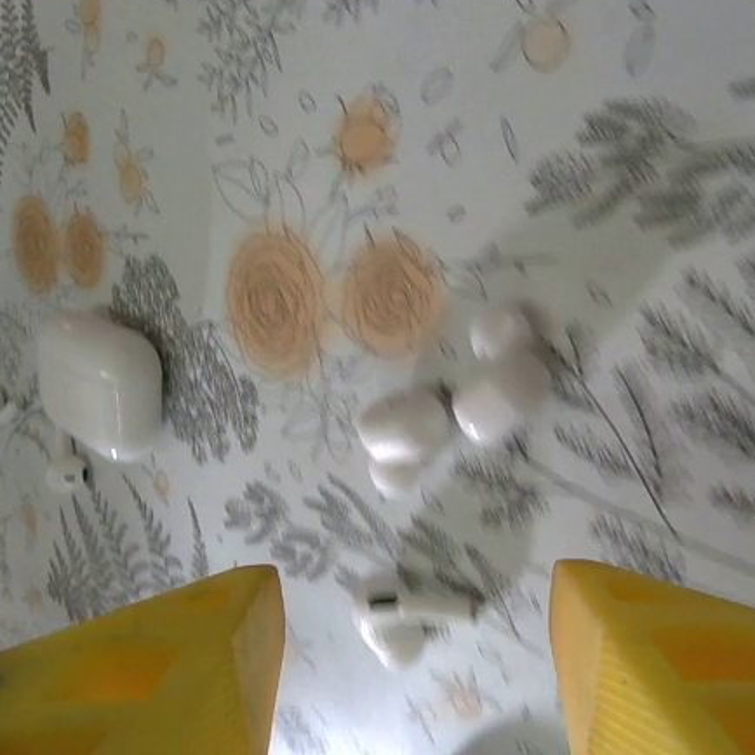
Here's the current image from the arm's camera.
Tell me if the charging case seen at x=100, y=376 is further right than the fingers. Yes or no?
No
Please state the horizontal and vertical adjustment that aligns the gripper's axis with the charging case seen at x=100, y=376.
Left by 0.098 m, down by 0.031 m
